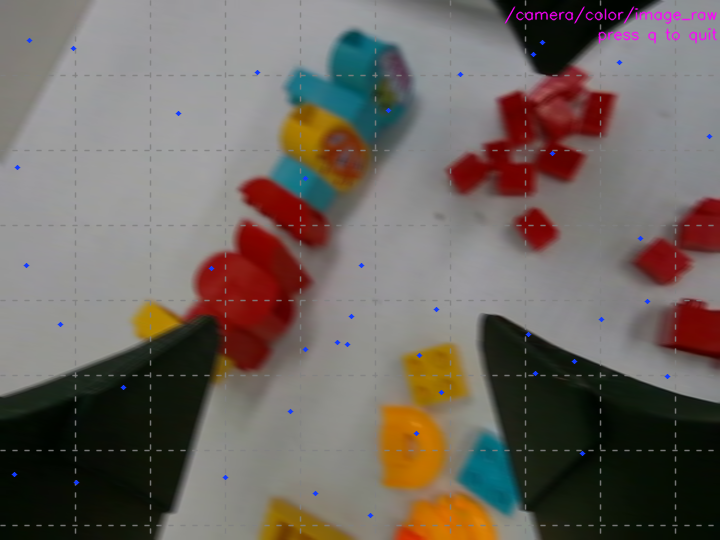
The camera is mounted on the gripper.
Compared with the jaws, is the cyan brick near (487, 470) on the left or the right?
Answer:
For the cyan brick near (487, 470), it's right.
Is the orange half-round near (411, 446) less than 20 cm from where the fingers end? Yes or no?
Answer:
yes
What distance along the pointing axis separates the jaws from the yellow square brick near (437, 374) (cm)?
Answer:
Around 3.5 cm to go.
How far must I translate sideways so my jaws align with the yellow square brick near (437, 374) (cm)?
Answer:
Just about 4.9 cm to the right.
